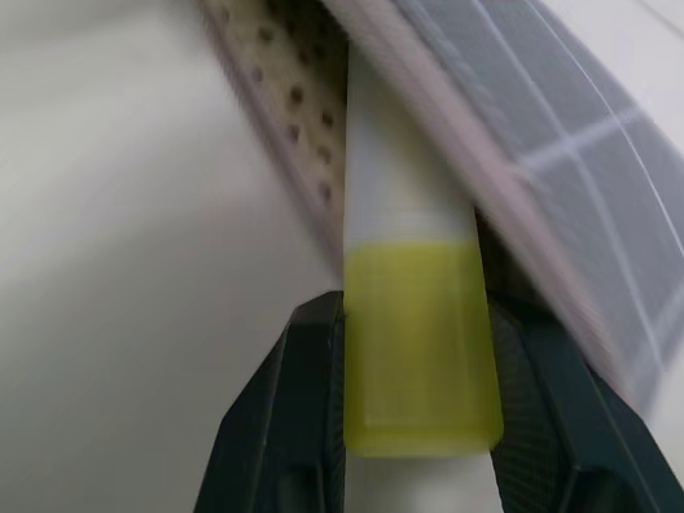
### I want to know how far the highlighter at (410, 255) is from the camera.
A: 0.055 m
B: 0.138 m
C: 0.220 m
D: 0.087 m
D

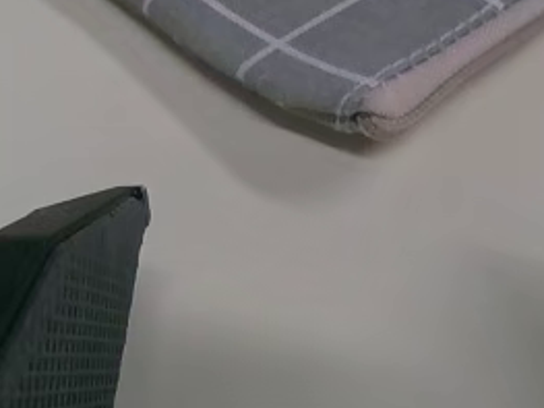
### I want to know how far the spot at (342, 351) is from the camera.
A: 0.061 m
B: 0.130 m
B

